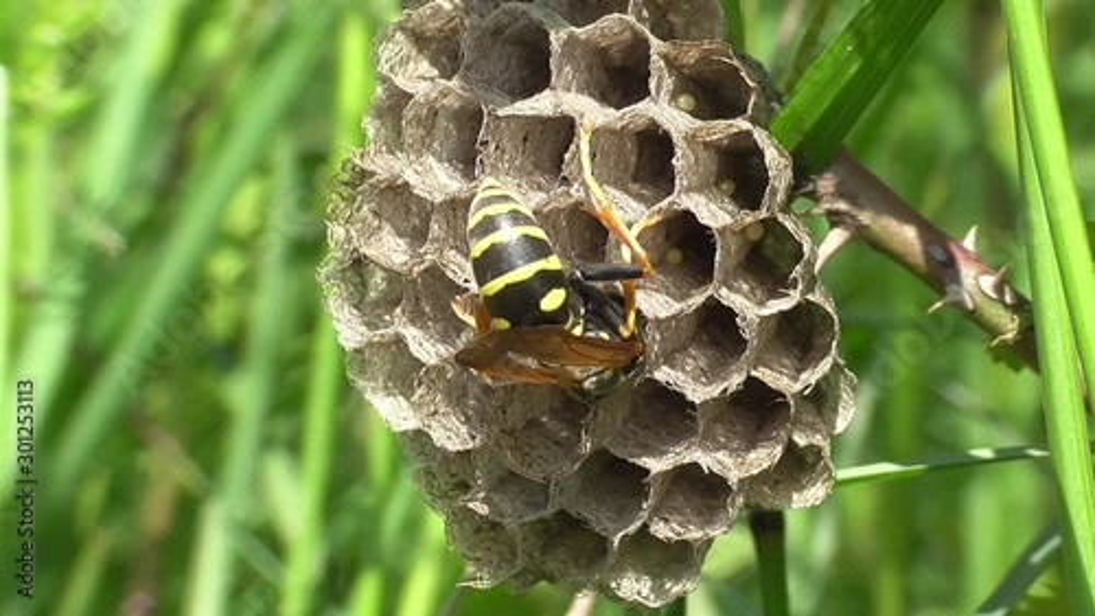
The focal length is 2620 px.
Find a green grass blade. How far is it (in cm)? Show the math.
Location: (936, 465)
Edge pixels: (837, 478), (1045, 450)
Apparent span = sqrt((1045 - 837)**2 + (478 - 450)**2) = 210 px
True span ~ 1.1 cm
Distance from the camera = focal length * true span / apparent span = 2620 * 1.1 / 210 = 13.7 cm
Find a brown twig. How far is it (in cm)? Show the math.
Location: (923, 253)
Edge pixels: (820, 176), (1036, 351)
Apparent span = sqrt((1036 - 820)**2 + (351 - 176)**2) = 278 px
True span ~ 1.5 cm
Distance from the camera = focal length * true span / apparent span = 2620 * 1.5 / 278 = 14.1 cm
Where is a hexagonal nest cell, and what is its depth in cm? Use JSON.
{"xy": [745, 430], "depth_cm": 14.8}
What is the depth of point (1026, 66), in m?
0.113
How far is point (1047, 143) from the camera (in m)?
0.112
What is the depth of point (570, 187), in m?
0.150
